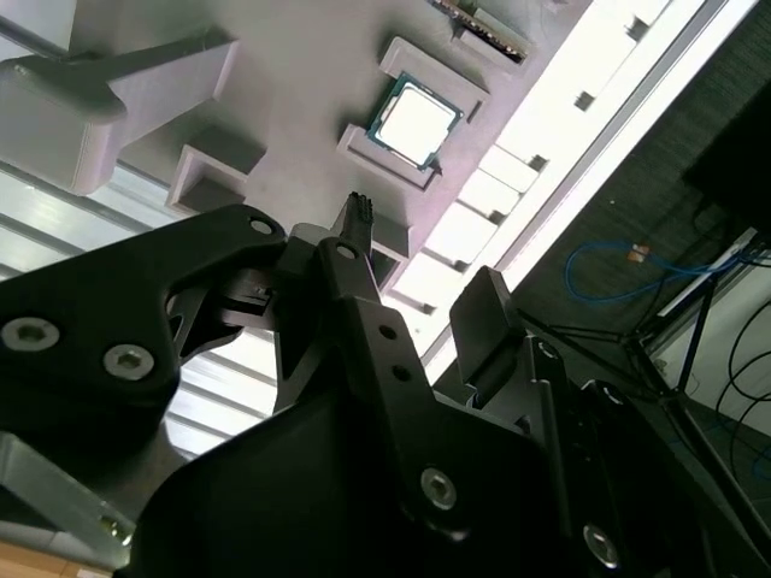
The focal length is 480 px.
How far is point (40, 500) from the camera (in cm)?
6.2
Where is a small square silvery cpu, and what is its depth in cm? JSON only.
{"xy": [416, 119], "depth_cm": 24.5}
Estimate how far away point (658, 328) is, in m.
1.252
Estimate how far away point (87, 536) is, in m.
0.062
